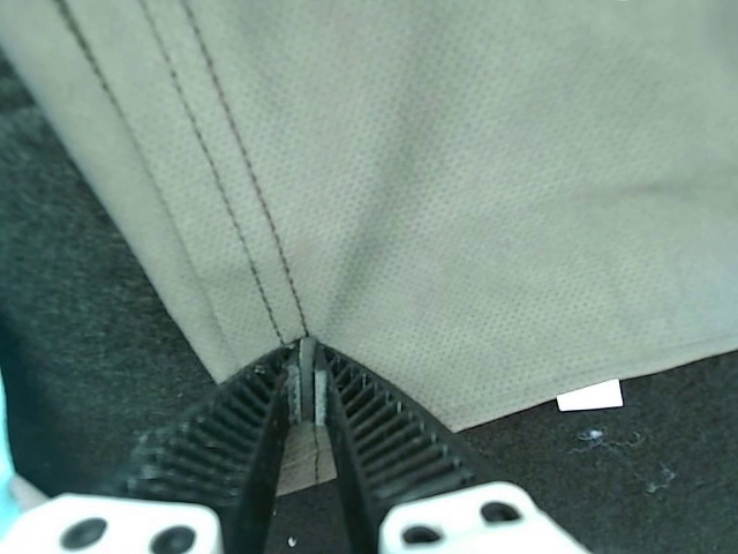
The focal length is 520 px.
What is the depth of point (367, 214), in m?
0.137
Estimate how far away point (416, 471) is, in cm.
10.0
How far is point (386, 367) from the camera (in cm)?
14.8
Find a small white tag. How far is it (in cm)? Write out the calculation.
Pixel: (589, 398)
Edge pixels: (557, 403), (621, 392)
Apparent span = sqrt((621 - 557)**2 + (403 - 392)**2) = 65 px
Physical span ~ 2.0 cm
Depth = focal length * physical span / apparent span = 520 * 2.0 / 65 = 16.0 cm
